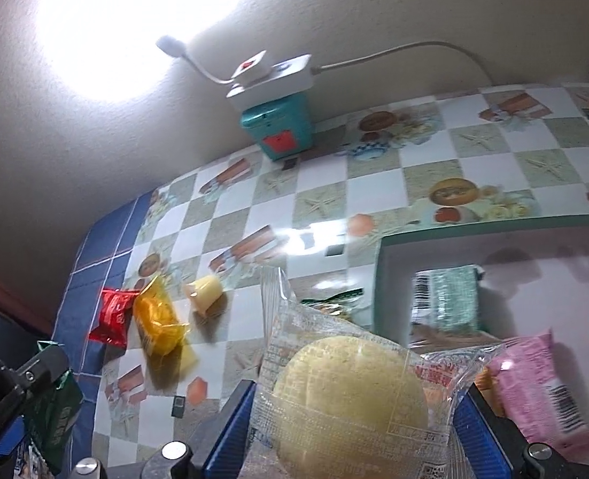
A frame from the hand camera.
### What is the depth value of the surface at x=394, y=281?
around 10.6 inches

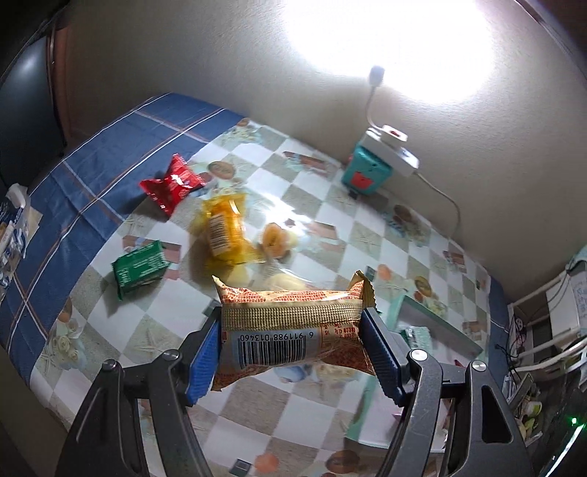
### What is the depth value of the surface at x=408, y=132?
around 14.1 inches

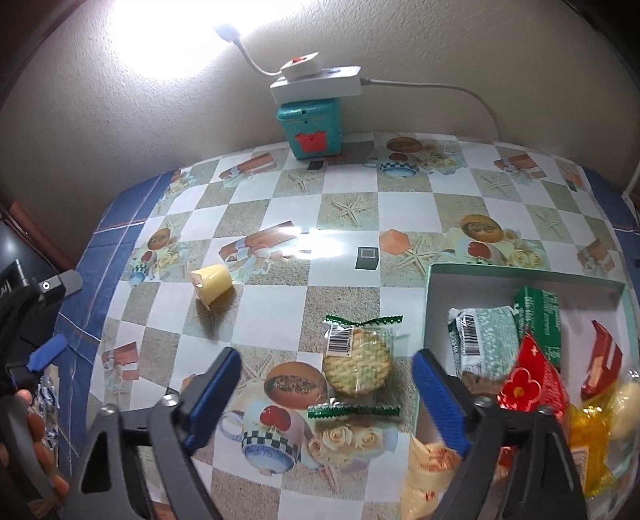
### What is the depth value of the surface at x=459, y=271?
around 7.0 inches

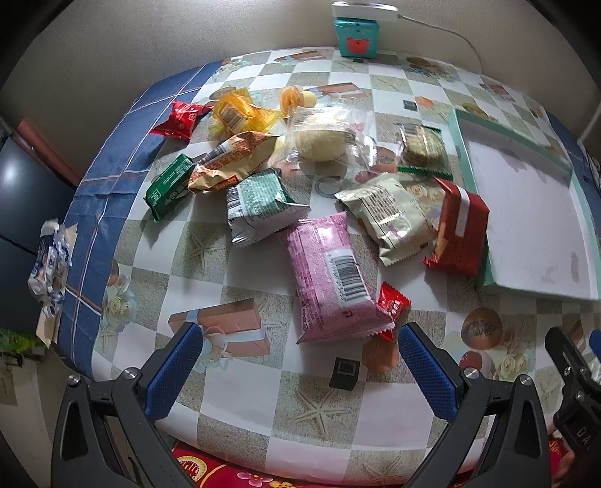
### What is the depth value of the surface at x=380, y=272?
around 7.2 inches

